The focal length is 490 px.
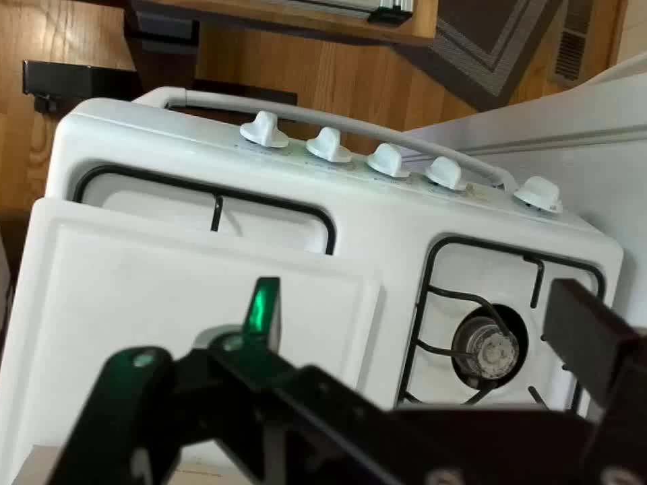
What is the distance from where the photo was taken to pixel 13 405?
371 millimetres

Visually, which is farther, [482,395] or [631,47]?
[631,47]

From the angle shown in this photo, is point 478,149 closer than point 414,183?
No

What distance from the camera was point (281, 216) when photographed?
1.516ft

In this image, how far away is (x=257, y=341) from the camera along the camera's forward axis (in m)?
0.118

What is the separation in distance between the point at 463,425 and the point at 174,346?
35.3 cm

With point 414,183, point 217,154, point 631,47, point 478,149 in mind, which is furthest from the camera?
point 631,47

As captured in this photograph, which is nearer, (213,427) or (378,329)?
(213,427)

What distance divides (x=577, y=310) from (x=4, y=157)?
1381mm

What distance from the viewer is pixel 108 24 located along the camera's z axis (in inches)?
49.13

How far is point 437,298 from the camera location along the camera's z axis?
0.523m

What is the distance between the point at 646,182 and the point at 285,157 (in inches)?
16.22

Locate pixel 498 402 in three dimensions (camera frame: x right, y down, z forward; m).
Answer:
(0.197, 0.181, 0.560)

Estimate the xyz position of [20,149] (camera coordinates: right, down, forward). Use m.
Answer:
(-0.746, -0.228, 1.210)

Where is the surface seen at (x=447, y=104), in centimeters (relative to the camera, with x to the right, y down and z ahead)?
(37.6, -42.0, 150.5)

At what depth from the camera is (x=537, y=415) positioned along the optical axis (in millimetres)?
95

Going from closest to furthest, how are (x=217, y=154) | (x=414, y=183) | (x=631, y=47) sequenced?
(x=217, y=154) < (x=414, y=183) < (x=631, y=47)

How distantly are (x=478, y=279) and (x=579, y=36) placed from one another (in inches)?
54.58

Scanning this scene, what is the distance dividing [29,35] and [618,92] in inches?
50.08

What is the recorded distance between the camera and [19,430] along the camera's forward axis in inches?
14.71

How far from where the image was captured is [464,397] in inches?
21.63

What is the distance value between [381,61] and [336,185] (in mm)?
1090

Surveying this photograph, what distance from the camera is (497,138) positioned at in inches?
32.60
